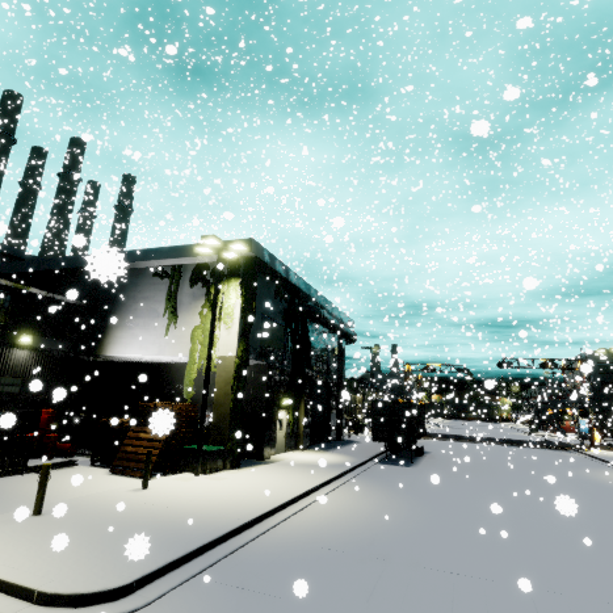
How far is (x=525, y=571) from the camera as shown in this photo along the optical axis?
10.3 m

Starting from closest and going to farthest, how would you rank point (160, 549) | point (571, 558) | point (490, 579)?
point (160, 549) → point (490, 579) → point (571, 558)

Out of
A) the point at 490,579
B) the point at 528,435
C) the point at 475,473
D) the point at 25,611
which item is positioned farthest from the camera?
the point at 528,435

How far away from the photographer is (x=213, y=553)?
9596 millimetres

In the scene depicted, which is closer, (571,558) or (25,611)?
(25,611)

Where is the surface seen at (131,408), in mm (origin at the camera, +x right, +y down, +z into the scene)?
(-11087, 6375, 26538)

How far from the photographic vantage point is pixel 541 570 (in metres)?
10.4

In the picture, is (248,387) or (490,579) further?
(248,387)

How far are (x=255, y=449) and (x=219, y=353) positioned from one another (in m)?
6.06

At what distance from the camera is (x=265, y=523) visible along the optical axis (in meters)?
12.2

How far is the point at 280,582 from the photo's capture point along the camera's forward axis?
8619 mm

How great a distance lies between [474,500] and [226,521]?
1084 centimetres

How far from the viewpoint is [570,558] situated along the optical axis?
37.6ft

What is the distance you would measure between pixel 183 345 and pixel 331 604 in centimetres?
1565

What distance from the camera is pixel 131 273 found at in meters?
23.8

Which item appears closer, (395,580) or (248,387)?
(395,580)

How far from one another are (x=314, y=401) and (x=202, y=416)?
54.1 feet

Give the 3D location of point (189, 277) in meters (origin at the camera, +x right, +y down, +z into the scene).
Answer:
(-6.41, -1.60, 22.39)

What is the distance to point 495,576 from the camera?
9.80 m

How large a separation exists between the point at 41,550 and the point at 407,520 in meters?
10.1

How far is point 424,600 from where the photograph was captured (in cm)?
836

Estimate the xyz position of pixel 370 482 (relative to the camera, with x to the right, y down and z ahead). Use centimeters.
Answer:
(281, 789, 2009)

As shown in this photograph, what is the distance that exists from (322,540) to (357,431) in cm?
3370
